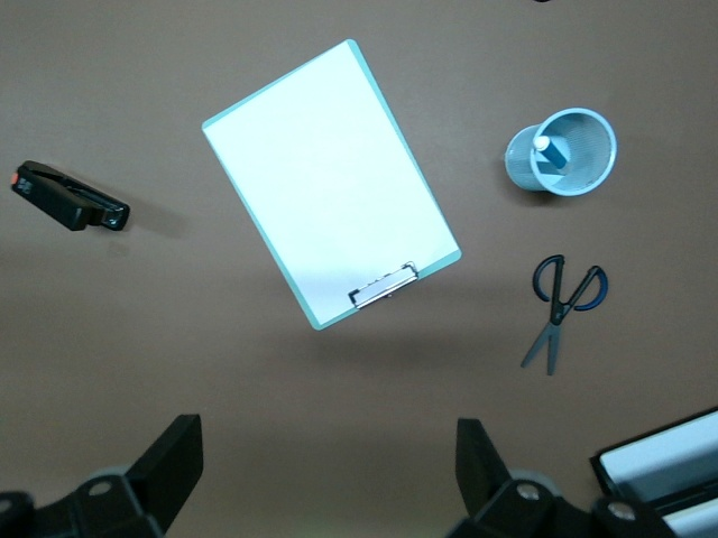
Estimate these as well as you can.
the spot at (306, 349) further from lens than the blue marker located at (555, 156)
True or false?
Answer: true
Please determine how far apart the spot at (230, 469) and the blue marker located at (555, 156) are.
Answer: approximately 61 cm
how far is it the spot at (111, 426) to the spot at (314, 72)
Answer: approximately 57 cm
Would you say the spot at (606, 398) lies more than 83 cm from where the camera is? True or false?
Answer: false
